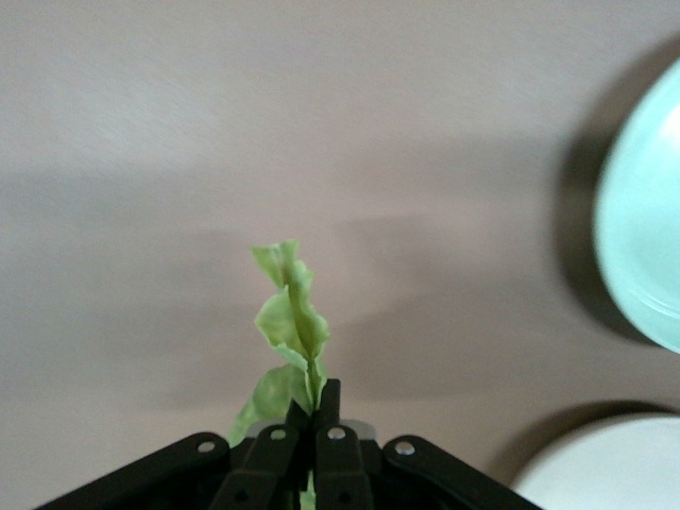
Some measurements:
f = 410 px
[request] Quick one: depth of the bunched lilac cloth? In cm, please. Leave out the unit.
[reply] not found
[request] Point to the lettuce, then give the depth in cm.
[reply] [292, 320], 14.2 centimetres
